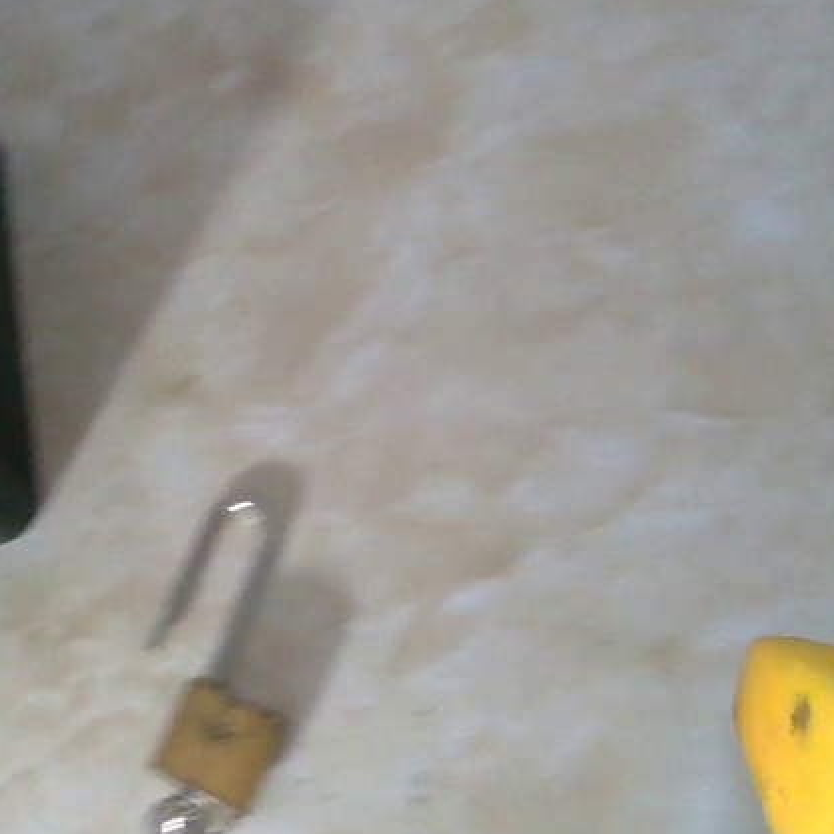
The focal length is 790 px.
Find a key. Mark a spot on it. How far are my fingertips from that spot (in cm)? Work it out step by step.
Where the fingertips would meet: at (352, 680), depth: about 9.3 cm
Key: at (184, 825), depth: about 21.5 cm
Forward = object depth - fingertip depth = 21.5 - 9.3 = 12.2 cm
Right of the fingertips: about -4.6 cm
Down from the fingertips: about 8.7 cm
Distance = sqrt(forward^2 + right^2 + down^2) = sqrt(12.2^2 + (-4.6)^2 + 8.7^2) = 15.7 cm
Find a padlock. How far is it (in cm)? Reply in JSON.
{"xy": [218, 731], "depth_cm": 21.1}
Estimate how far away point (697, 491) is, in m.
0.221
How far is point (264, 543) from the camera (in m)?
0.240
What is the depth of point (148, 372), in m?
0.270
